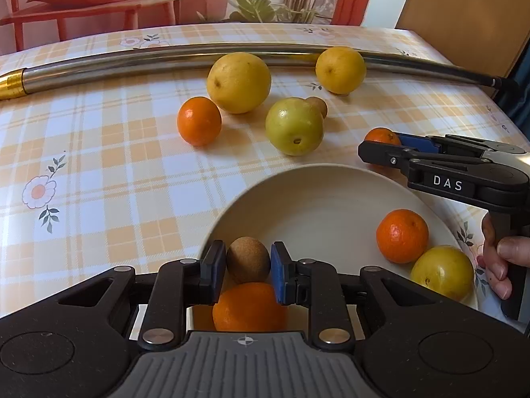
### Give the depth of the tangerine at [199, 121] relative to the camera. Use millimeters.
Around 226 mm

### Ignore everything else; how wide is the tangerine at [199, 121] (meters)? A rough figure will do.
Around 0.04 m

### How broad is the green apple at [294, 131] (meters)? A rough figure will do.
Around 0.05 m

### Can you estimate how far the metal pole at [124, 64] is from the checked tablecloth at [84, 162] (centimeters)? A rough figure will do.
Around 12 cm

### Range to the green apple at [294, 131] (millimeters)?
Around 225 mm

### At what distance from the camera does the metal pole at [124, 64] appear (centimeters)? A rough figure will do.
Around 28 cm

